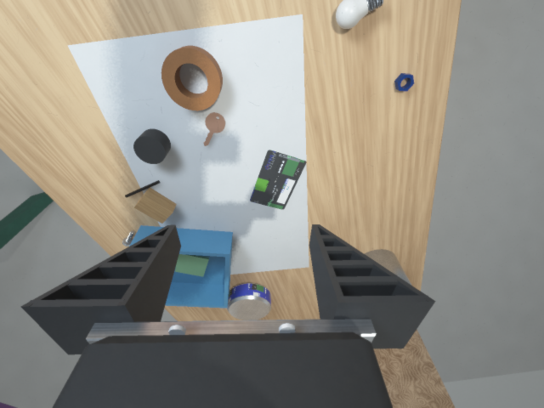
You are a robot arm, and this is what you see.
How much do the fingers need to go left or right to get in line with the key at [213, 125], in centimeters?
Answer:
Left: 4.9 centimeters.
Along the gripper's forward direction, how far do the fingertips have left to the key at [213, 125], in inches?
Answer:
7.8 inches.
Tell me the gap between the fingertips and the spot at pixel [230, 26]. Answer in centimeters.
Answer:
21.8 centimeters.
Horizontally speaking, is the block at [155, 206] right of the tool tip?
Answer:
No.
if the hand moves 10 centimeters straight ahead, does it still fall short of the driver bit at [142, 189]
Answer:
Yes.
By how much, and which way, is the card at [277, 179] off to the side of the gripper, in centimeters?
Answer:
Right: 2.6 centimeters.
